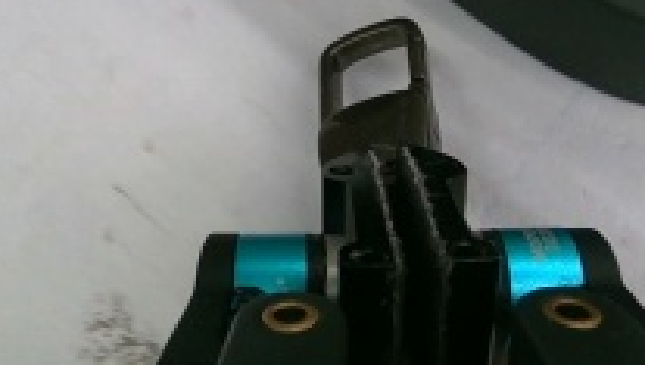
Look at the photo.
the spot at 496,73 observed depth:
0.15 m.
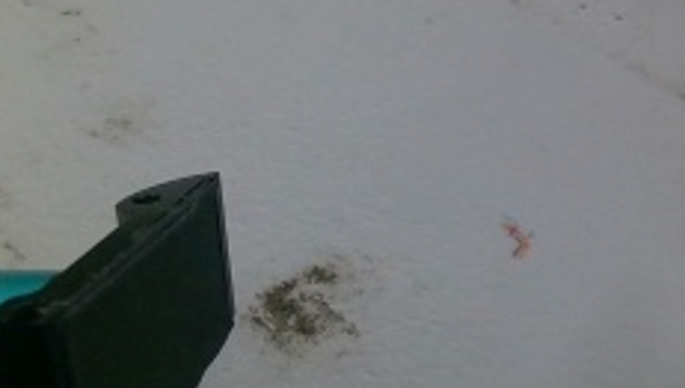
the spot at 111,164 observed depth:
0.17 m.
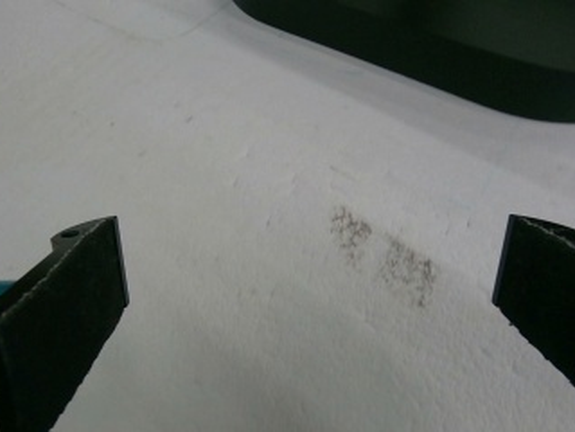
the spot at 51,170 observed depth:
0.20 m.
